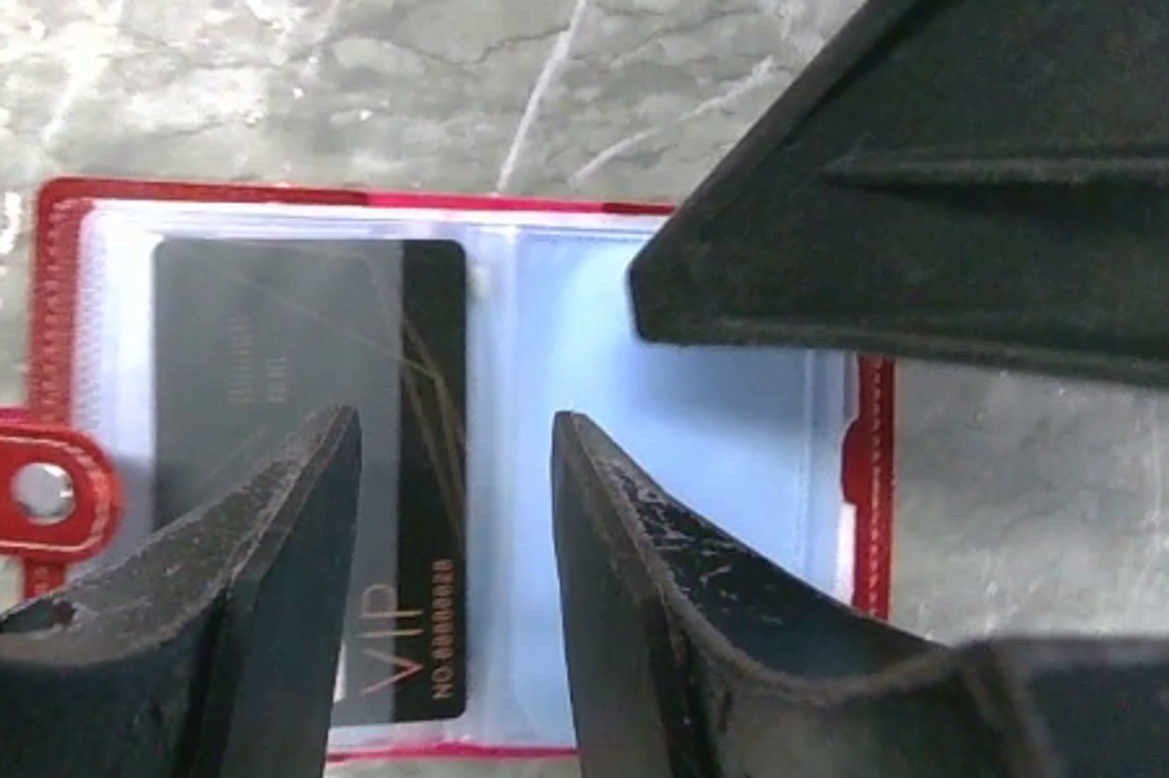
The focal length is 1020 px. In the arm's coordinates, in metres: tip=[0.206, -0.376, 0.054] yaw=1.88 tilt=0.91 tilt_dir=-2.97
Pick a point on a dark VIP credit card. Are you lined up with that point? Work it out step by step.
Dark VIP credit card: at (272, 331)
Where the gripper would land if lowered vertically: (443, 425)
Offset right in the image ~ -0.029 m
Offset up in the image ~ 0.017 m
Image right, in the arm's axes = (cos(yaw), sin(yaw)) = (cos(1.88), sin(1.88)) = (-0.304, 0.953)
Image up, in the arm's axes = (-sin(yaw), cos(yaw)) = (-0.953, -0.304)
Move = offset right * image right + offset up * image up = -0.029 * (-0.304, 0.953) + 0.017 * (-0.953, -0.304) = (-0.007, -0.033) m
New position = tip + move = (0.206, -0.376) + (-0.007, -0.033) = (0.199, -0.409) m
Length of the move = sqrt((-0.007)**2 + (-0.033)**2) = 0.034 m
Lined up (within 0.02 m)? 0.034 >= 0.02, so no
